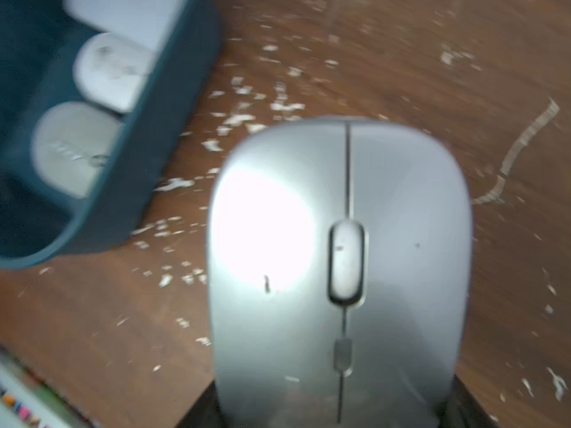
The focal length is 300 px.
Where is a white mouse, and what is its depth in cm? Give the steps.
Pixel: (75, 133)
Edge pixels: (49, 185), (90, 105)
Span in the image = √((90 − 49)² + (185 − 105)²) = 90 px
Physical span ≈ 6.1 cm
Distance = focal length × physical span / span in the image = 300 × 6.1 / 90 = 20.3 cm
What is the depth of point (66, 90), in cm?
26.2
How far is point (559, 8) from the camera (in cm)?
24.8
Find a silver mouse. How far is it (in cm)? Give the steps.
Pixel: (340, 219)
Edge pixels: (208, 300), (466, 300)
Span in the image = 466 − 208 = 258 px
Physical span ≈ 5.7 cm
Distance = focal length × physical span / span in the image = 300 × 5.7 / 258 = 6.6 cm
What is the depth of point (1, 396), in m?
0.23
